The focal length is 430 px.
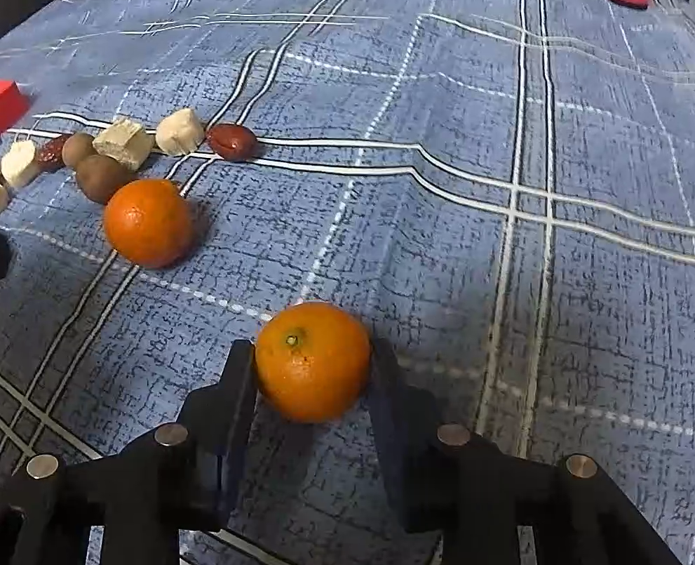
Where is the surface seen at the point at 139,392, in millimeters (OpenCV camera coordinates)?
(-68, 38, 128)

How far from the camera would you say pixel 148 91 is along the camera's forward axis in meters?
0.219

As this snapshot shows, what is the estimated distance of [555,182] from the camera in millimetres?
164

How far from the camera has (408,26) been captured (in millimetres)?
246

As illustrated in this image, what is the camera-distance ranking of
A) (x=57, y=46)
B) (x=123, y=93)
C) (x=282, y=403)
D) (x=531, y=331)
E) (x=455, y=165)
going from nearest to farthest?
1. (x=282, y=403)
2. (x=531, y=331)
3. (x=455, y=165)
4. (x=123, y=93)
5. (x=57, y=46)

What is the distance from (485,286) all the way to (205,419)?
0.101m

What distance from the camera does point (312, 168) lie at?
179 millimetres

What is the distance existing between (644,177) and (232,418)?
0.195 metres

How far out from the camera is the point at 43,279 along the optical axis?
0.524ft

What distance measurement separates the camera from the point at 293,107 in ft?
0.663

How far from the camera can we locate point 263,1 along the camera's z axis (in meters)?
0.297

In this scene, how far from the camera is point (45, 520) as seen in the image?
0.154 feet

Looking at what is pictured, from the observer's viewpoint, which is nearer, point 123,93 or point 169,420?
point 169,420

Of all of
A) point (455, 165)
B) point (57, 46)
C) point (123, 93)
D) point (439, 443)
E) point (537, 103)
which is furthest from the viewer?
point (57, 46)

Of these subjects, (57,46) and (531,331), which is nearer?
(531,331)

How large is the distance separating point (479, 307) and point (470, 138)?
0.087m

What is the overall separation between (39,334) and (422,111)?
200mm

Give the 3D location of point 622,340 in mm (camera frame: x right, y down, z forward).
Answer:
(94, 21, 125)

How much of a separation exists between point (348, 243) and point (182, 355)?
7.1cm

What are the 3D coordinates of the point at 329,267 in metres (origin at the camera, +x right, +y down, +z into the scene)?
(-0.006, -0.005, 0.151)

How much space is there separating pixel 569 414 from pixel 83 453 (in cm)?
15.5

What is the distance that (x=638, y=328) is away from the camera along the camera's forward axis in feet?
0.413

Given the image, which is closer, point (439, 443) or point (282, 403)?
point (439, 443)
